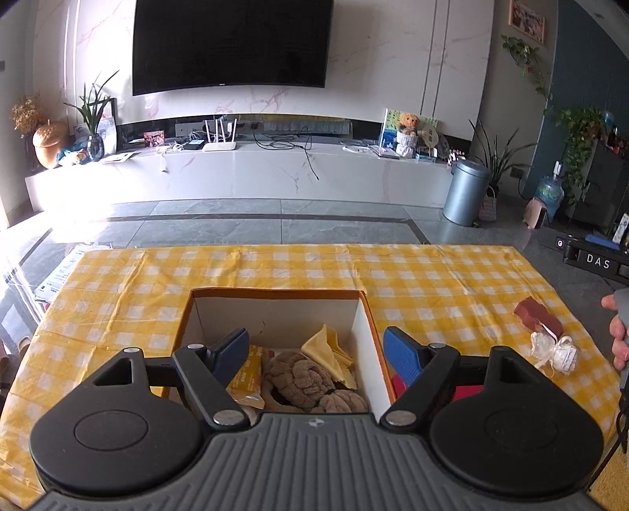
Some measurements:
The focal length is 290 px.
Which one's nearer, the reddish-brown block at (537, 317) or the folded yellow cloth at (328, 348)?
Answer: folded yellow cloth
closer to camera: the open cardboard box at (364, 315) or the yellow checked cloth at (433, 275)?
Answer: open cardboard box
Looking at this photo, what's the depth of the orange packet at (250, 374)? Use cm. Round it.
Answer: 30
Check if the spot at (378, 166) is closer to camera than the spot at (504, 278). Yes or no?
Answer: no
